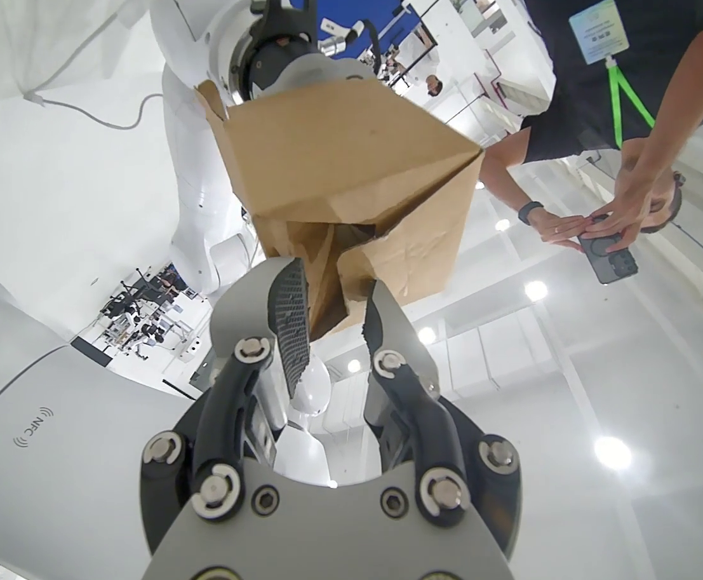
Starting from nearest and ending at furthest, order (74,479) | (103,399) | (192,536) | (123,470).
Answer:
(192,536) < (74,479) < (123,470) < (103,399)

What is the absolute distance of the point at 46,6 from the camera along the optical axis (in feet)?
0.586

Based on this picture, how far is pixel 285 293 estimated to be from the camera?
4.44 inches

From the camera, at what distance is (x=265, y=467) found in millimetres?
63

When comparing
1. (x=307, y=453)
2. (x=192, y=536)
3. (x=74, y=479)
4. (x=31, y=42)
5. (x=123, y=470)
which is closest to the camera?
(x=192, y=536)

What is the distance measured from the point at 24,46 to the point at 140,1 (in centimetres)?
12.1

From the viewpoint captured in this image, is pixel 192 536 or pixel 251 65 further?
pixel 251 65

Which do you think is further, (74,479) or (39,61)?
(74,479)

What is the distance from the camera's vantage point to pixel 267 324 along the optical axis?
0.093 meters

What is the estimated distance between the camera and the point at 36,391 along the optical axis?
25.1 centimetres

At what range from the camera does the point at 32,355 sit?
0.873 ft

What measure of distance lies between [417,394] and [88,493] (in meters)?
0.340

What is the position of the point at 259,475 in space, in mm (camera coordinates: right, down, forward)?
(-19, 39, 61)

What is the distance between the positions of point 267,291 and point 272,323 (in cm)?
1.2

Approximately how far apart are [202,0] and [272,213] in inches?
9.92

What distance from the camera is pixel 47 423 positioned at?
0.800ft

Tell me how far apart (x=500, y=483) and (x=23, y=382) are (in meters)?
0.389

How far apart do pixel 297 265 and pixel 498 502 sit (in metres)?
0.094

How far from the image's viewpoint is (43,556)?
21.4 centimetres

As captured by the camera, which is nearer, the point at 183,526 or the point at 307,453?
the point at 183,526

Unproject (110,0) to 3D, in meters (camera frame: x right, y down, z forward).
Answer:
(-0.208, -0.252, 0.224)

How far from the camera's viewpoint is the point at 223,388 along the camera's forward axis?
0.250 feet

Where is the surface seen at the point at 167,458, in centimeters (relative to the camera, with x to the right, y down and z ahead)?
(-4.3, 3.9, 6.5)
